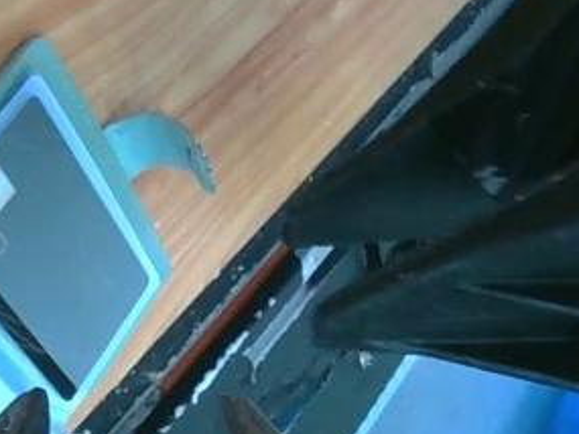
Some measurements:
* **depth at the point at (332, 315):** 21.4 centimeters
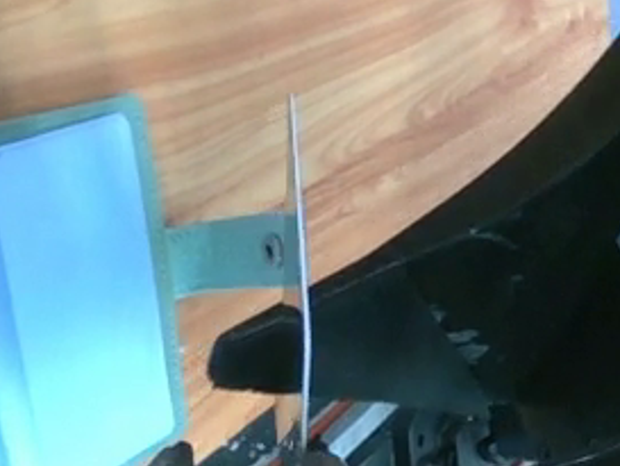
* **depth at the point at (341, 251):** 39.1 centimeters
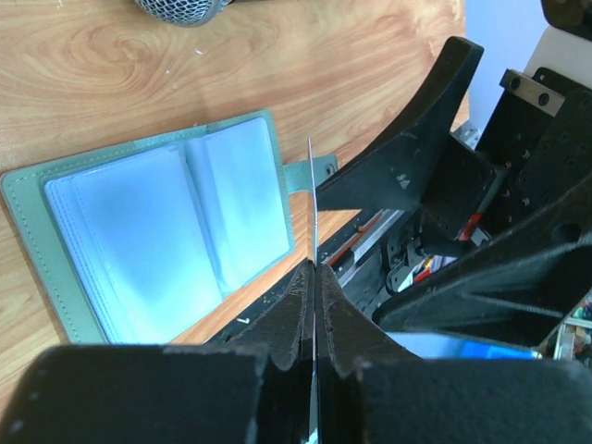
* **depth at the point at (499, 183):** 20.3 centimeters
